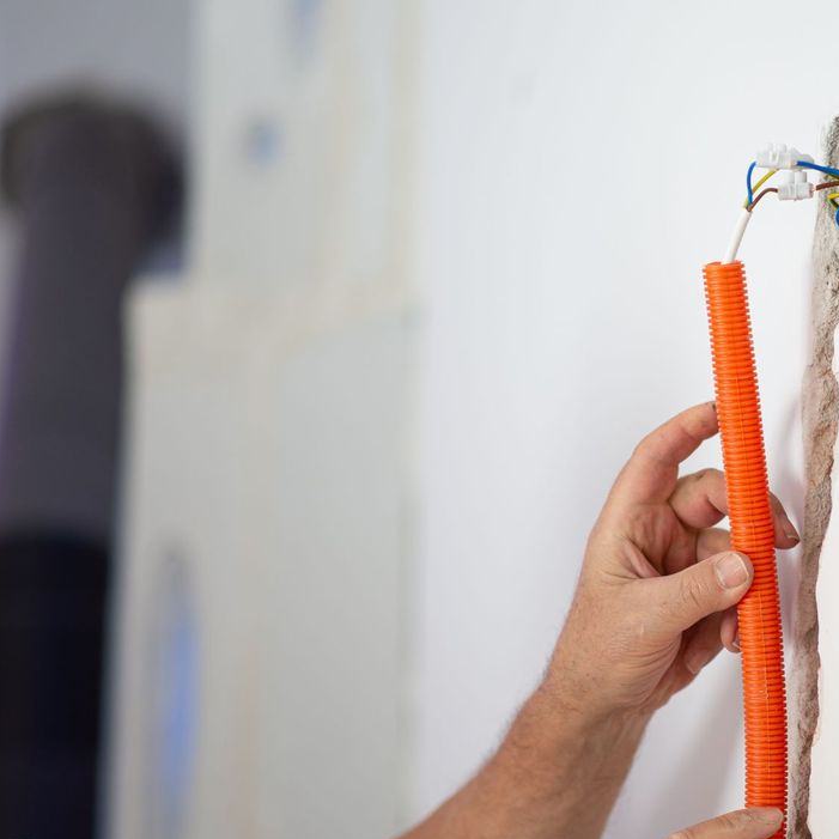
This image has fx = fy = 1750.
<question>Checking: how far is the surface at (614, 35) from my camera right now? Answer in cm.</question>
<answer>Looks like 79.0 centimeters.</answer>
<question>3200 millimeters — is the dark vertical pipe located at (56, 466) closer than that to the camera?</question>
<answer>Yep.</answer>
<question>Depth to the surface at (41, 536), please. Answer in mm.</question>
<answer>Around 1421 millimeters.</answer>
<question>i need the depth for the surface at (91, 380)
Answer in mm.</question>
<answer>Close to 1454 millimeters.</answer>
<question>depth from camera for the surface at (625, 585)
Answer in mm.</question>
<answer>The camera is 655 millimeters from the surface at (625, 585).</answer>
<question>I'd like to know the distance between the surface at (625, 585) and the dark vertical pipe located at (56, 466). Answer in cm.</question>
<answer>Looks like 92.8 centimeters.</answer>
